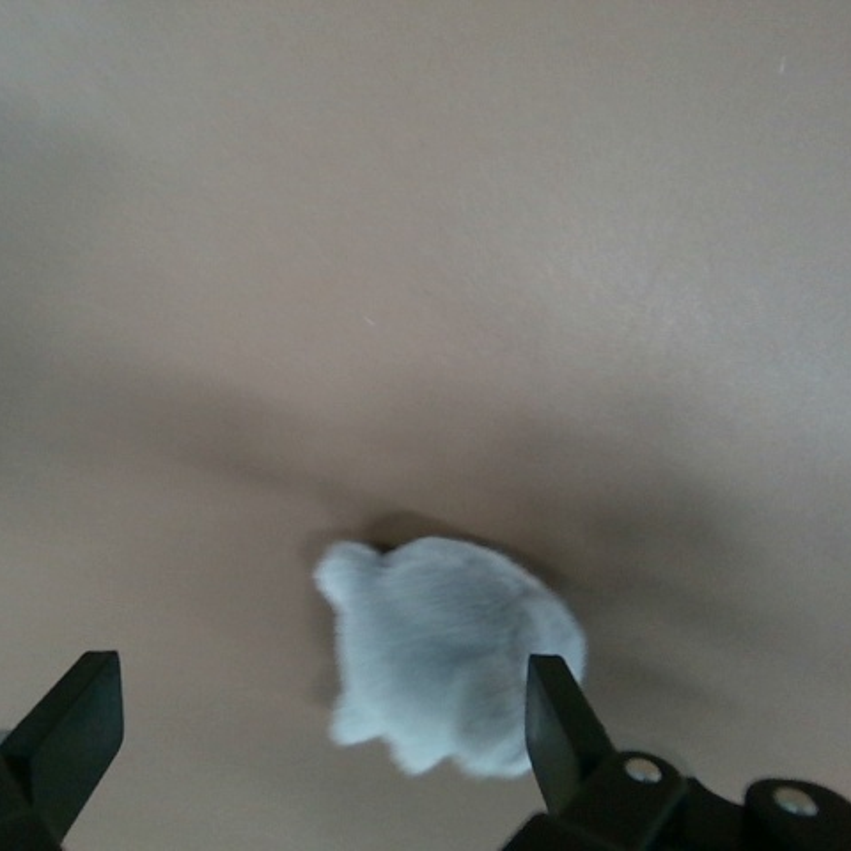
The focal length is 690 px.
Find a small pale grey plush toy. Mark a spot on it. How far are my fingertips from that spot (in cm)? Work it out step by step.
Where the fingertips would meet: at (324, 693), depth ~ 16.4 cm
Small pale grey plush toy: at (442, 619), depth ~ 26.6 cm
Forward = object depth - fingertip depth = 26.6 - 16.4 = 10.2 cm
Right of the fingertips ~ 3.9 cm
Down from the fingertips ~ 1.0 cm
Distance = sqrt(forward**2 + right**2 + down**2) = sqrt(10.2**2 + 3.9**2 + 1.0**2) = 11.0 cm
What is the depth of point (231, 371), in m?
0.269
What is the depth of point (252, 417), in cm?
27.5
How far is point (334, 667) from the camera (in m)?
0.308
